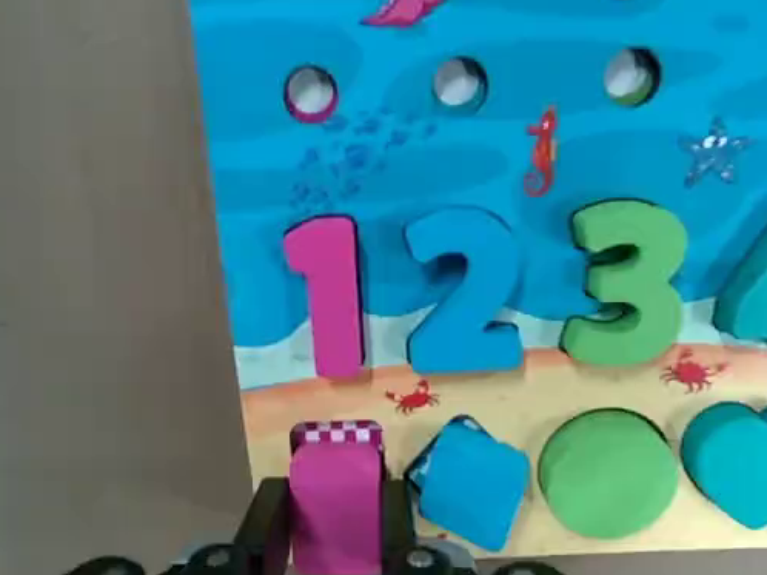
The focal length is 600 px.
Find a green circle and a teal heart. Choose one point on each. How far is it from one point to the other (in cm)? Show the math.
Green circle: pixel (607, 469), depth ~ 15.5 cm
Teal heart: pixel (755, 463), depth ~ 15.4 cm
Gap in the image plane ~ 3.9 cm
Depth gap = 15.5 - 15.4 = 0.1 cm
Total distance = sqrt(gap in the image plane**2 + depth gap**2) = sqrt(3.9**2 + 0.1**2) = 3.9 cm
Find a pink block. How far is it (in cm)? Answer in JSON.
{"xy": [334, 478], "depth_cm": 14.5}
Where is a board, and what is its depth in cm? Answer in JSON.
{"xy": [536, 181], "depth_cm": 14.0}
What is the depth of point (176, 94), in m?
0.139
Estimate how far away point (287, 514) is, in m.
0.148
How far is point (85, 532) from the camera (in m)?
0.176
